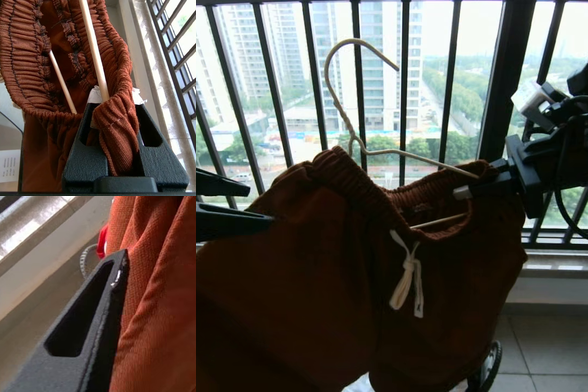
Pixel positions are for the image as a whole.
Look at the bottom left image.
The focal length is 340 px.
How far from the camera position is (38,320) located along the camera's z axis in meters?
1.104

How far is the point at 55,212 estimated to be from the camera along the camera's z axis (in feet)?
2.893

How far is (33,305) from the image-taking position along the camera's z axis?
1096 mm

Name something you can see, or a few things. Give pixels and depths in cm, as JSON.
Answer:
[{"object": "stone sill", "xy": [6, 232], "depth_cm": 91.4}]

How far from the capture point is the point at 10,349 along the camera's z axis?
110.1 cm

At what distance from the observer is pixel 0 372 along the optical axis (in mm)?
1085

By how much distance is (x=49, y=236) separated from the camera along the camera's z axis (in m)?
0.924
